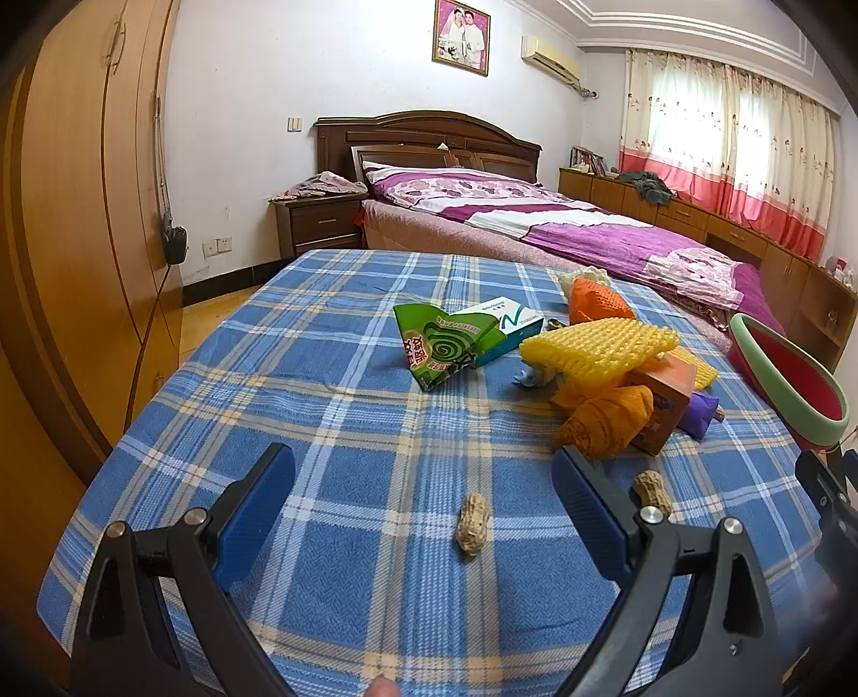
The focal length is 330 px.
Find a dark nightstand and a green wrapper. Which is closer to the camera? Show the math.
Dark nightstand: at (308, 223), depth ≈ 153.7 cm
Green wrapper: at (439, 342), depth ≈ 23.4 cm
Compare the depths: 23.4 < 153.7
Closer: green wrapper
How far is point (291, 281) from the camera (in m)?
0.369
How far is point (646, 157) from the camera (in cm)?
238.2
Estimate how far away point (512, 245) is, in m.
1.020
